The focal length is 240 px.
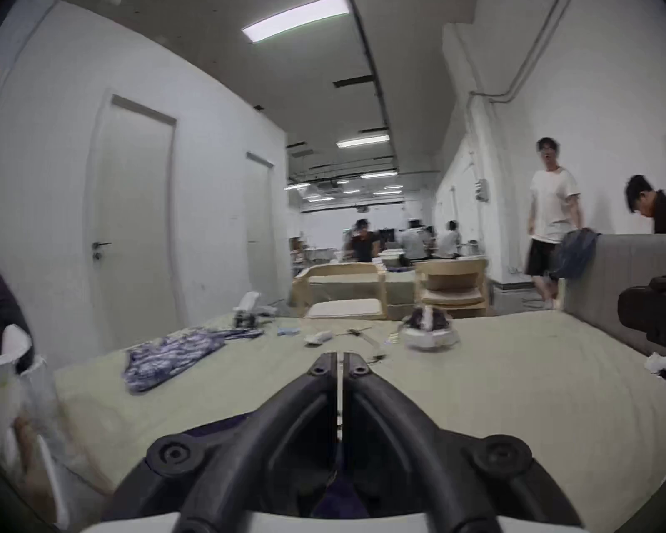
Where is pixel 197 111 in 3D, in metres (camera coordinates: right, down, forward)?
(-1.543, -1.715, 1.999)

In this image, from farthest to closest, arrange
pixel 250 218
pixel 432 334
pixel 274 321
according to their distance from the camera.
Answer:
1. pixel 250 218
2. pixel 274 321
3. pixel 432 334

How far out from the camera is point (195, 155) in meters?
2.103

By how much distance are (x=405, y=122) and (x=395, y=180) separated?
6.444 ft

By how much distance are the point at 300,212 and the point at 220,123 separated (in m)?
5.673

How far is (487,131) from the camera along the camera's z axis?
117.91 inches

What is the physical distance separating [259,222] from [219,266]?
3.716ft

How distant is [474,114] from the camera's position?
3.227m

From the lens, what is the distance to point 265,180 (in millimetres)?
3566

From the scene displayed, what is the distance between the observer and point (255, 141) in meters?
3.153

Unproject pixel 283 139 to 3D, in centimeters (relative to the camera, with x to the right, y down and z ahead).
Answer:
(-94.9, -235.4, 395.4)

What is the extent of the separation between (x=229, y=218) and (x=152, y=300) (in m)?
1.379

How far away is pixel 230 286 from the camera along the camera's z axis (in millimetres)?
2711

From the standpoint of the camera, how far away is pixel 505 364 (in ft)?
1.808

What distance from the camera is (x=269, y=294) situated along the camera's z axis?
3.666 m

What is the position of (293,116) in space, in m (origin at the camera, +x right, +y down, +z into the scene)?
(-1.255, -4.600, 6.309)

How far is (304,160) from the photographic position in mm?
8332

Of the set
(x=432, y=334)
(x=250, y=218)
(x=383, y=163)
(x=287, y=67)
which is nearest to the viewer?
(x=432, y=334)

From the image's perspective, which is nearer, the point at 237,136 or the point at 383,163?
the point at 237,136

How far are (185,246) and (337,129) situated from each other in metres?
6.988

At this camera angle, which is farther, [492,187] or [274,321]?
[492,187]

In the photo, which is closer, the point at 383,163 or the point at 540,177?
the point at 540,177

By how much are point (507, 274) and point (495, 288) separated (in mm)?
351
